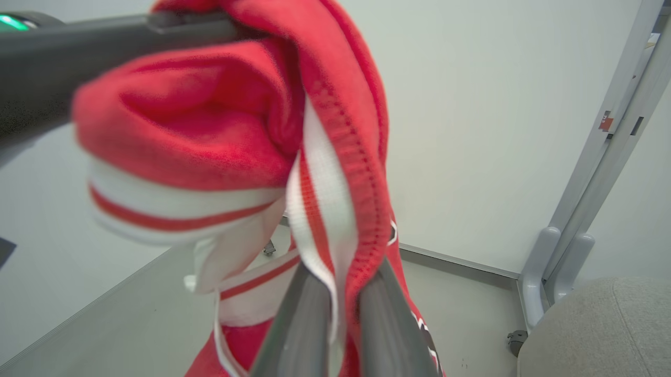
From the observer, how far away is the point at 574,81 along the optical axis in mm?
456

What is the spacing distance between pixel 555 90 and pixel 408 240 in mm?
483

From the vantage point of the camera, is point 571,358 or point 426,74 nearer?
point 571,358

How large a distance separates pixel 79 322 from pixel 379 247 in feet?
3.025

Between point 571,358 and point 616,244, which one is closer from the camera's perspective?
point 571,358

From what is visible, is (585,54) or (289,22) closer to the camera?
(289,22)

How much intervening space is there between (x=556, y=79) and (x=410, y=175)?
34.3 cm

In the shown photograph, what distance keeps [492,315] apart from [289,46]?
0.782 metres

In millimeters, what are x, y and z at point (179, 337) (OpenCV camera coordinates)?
(-367, 355, 591)

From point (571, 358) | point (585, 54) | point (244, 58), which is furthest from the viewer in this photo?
point (585, 54)

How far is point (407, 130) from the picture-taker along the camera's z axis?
0.617m

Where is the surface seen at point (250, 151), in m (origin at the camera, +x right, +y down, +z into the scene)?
(-0.023, -0.010, 0.070)

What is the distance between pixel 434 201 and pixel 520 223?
20.0 cm

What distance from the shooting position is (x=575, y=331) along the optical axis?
12.43 inches

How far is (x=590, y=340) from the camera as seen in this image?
28.8 centimetres

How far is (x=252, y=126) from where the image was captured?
7.2 cm

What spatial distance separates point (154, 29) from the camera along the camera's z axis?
0.062m

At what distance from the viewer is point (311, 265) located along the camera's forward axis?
7.2 cm

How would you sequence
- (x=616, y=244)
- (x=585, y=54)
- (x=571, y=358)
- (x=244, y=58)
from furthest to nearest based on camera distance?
(x=616, y=244) → (x=585, y=54) → (x=571, y=358) → (x=244, y=58)

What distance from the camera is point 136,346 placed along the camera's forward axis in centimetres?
57.3

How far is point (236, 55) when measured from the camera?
0.197 ft

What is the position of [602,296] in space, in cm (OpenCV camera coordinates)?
(35.0, 14.3, 31.9)

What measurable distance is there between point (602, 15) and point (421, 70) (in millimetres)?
306
